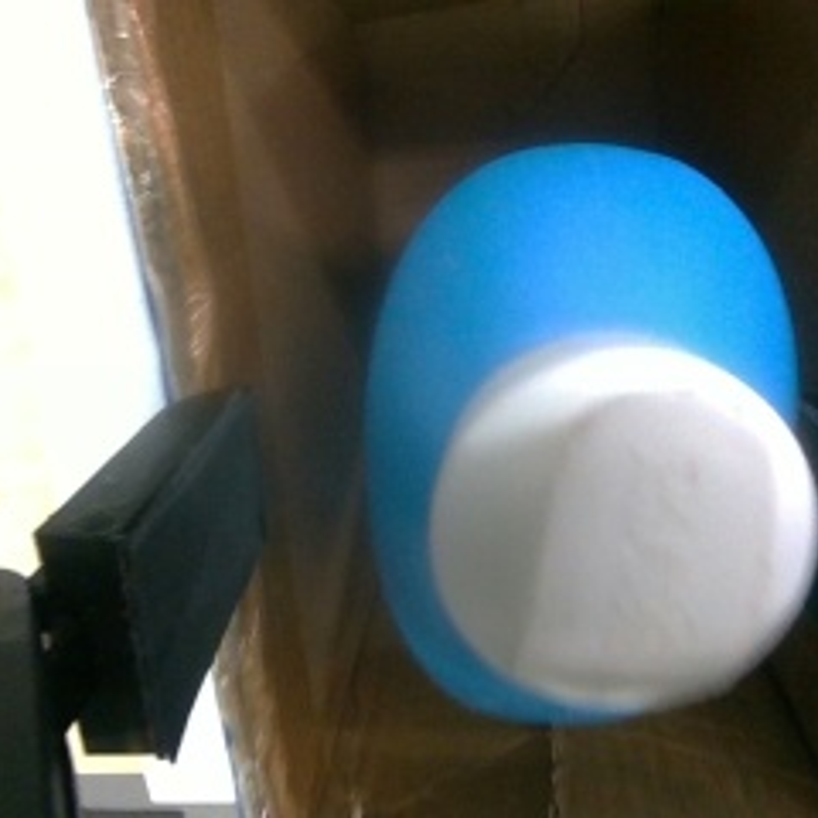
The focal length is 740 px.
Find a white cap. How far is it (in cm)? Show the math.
Location: (622, 509)
Edge pixels: (431, 526), (816, 526)
Size in pixels = 816 - 431 = 385 px
Real size ≈ 3.1 cm
Depth = focal length * real size / size in pixels = 740 * 3.1 / 385 = 6.0 cm
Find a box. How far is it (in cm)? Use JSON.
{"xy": [311, 110], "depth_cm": 16.0}
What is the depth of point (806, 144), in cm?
12.1
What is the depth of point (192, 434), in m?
0.079
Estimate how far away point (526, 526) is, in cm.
6.3
